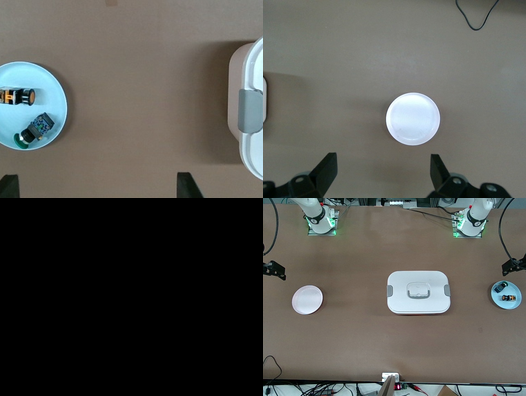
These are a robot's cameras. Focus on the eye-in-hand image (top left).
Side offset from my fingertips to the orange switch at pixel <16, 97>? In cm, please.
Probably 18.7 centimeters left.
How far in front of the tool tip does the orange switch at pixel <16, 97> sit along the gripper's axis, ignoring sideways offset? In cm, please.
Looks like 35.7 centimeters.
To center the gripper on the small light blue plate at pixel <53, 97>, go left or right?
Left, judging by the image.
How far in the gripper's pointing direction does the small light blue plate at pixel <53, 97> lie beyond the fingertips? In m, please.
Roughly 0.391 meters.
